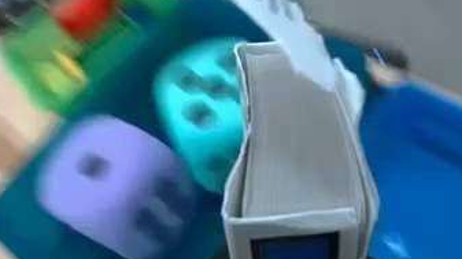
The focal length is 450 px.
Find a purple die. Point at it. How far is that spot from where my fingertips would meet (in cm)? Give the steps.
Where the fingertips would meet: at (289, 252), depth ~ 10.9 cm
Purple die: at (117, 189), depth ~ 28.6 cm
Ahead = object depth - fingertip depth = 28.6 - 10.9 = 17.7 cm
Right of the fingertips ~ -9.4 cm
Down from the fingertips ~ -1.0 cm
Total distance = sqrt(ahead**2 + right**2 + down**2) = sqrt(17.7**2 + (-9.4)**2 + (-1.0)**2) = 20.1 cm
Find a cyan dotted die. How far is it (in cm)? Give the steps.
Position in the image: (196, 87)
Opposite edges: (197, 44), (199, 184)
Apparent size = sqrt((199 - 197)**2 + (184 - 44)**2) = 140 px
True size ~ 10.4 cm
Depth = focal length * true size / apparent size = 450 * 10.4 / 140 = 33.4 cm
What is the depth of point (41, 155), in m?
0.338
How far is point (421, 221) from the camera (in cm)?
31.0
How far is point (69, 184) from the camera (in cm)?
29.9
